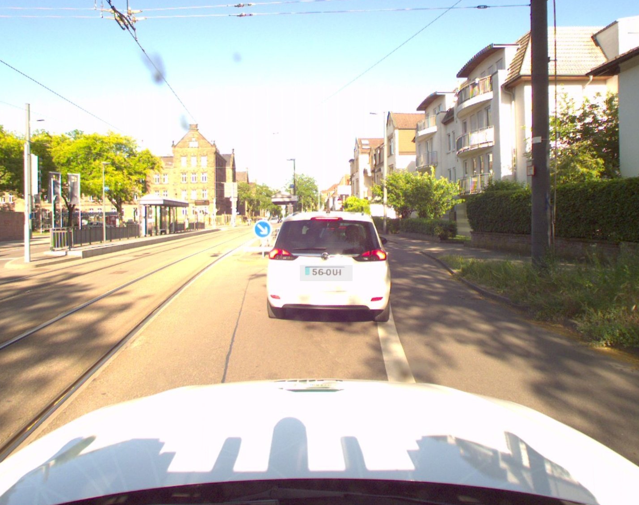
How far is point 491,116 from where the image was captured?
25493 millimetres

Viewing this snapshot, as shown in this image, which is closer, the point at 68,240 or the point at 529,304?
the point at 529,304

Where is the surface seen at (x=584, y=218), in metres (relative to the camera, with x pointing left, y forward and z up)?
(-7.19, 12.06, 0.94)

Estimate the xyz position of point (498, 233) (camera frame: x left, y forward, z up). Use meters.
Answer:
(-6.88, 17.06, 0.76)

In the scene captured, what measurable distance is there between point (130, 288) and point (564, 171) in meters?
17.2

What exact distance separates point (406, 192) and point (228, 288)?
22584mm

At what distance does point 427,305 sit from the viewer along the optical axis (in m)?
7.83

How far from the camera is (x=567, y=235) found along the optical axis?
13.1 meters

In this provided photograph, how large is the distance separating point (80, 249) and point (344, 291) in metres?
16.6

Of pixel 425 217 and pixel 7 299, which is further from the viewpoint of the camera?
pixel 425 217

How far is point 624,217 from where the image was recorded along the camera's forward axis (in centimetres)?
1066

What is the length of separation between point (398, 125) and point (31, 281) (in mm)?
44298

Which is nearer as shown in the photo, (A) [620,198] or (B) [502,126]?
(A) [620,198]

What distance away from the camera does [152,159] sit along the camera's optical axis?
55844 millimetres

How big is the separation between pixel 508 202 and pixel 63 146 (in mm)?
55081

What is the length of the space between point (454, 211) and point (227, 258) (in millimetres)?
20932

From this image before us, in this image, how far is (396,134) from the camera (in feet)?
161

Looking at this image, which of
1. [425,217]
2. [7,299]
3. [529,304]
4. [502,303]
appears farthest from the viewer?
[425,217]

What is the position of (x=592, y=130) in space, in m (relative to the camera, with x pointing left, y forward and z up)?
(-11.57, 18.48, 5.16)

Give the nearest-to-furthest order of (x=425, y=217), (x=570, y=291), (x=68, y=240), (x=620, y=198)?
(x=570, y=291) → (x=620, y=198) → (x=68, y=240) → (x=425, y=217)

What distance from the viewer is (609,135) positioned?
17673 mm

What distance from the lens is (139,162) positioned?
55039 millimetres

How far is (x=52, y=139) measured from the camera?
52.2 metres
